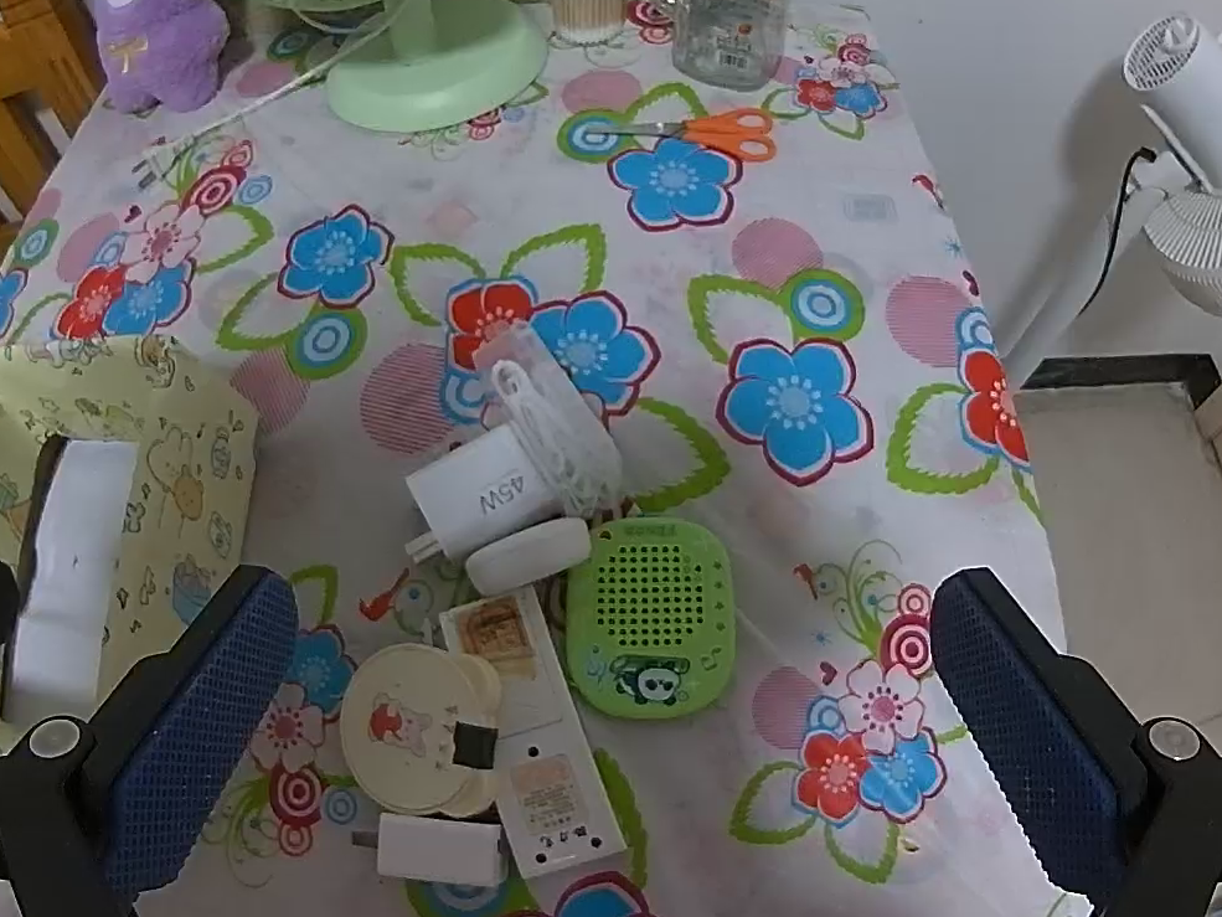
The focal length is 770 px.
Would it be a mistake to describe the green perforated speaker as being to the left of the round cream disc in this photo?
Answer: Yes.
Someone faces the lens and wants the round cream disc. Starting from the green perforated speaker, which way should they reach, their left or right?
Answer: Right.
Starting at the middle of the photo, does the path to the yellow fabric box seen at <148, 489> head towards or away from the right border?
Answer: Away from.
